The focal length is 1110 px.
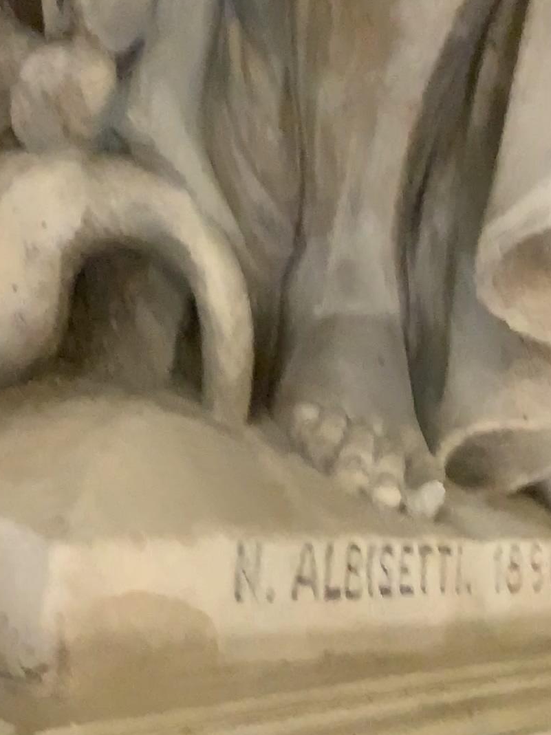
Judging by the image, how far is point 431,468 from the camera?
1362 mm

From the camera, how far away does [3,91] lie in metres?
1.36

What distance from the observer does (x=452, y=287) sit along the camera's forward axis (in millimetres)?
1429

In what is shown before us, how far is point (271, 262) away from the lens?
1.59 metres

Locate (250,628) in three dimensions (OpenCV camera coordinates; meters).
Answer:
(-0.02, 0.25, 1.07)

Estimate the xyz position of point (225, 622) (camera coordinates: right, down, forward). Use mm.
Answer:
(-47, 241, 1041)

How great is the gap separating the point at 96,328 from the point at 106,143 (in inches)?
9.8

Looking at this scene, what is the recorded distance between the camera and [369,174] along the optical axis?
1.42 m

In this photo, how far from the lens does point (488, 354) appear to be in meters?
1.39

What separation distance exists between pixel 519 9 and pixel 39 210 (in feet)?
2.01

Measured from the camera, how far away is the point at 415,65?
4.34ft

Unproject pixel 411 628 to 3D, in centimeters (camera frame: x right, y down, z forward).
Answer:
(15, 29, 125)

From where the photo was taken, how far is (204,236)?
1.35 metres

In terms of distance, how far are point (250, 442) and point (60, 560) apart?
46cm

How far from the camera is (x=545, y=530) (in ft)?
4.95
